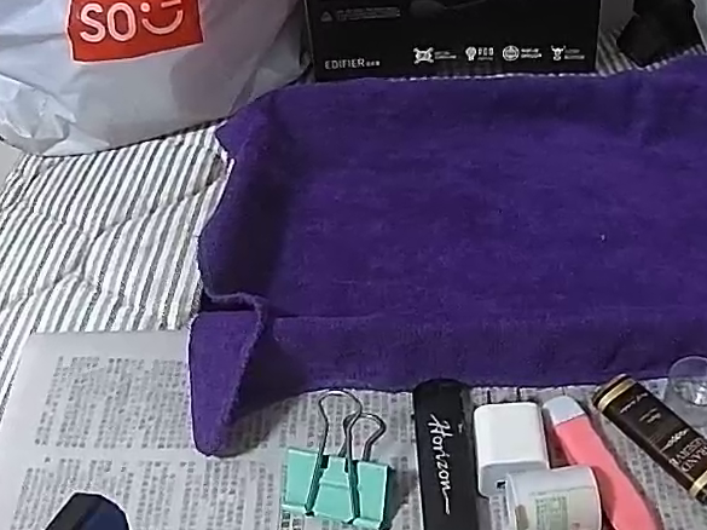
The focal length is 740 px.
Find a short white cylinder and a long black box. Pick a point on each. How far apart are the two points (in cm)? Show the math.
Short white cylinder: pixel (552, 505), depth ≈ 25.6 cm
Long black box: pixel (451, 472), depth ≈ 28.5 cm
Offset in the image plane ≈ 3.6 cm
Depth offset = 28.5 − 25.6 = 2.9 cm
Total distance = √(offset in the image plane² + depth offset²) = √(3.6² + 2.9²) = 4.6 cm
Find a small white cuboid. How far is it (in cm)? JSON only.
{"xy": [510, 445], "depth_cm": 27.9}
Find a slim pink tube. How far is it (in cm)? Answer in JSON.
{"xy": [604, 478], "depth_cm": 27.8}
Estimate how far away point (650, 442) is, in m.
0.29
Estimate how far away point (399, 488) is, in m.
0.29
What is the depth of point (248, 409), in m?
0.32
